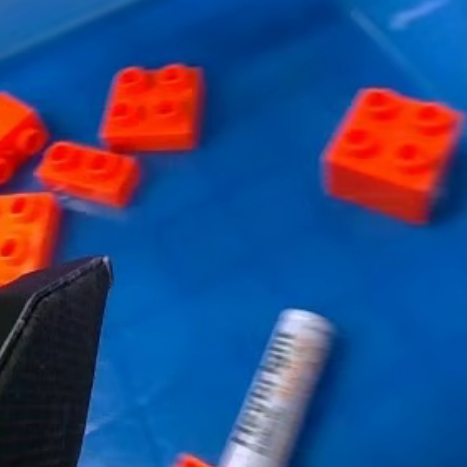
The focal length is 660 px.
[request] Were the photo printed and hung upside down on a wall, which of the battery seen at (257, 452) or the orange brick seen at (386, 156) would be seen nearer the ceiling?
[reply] The battery.
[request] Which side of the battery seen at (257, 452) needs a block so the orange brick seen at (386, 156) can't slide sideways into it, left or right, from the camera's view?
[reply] Right.
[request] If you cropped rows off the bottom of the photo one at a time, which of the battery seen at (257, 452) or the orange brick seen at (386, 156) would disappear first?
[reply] The battery.
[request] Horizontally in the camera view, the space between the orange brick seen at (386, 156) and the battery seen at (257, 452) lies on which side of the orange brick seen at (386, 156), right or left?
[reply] Left.
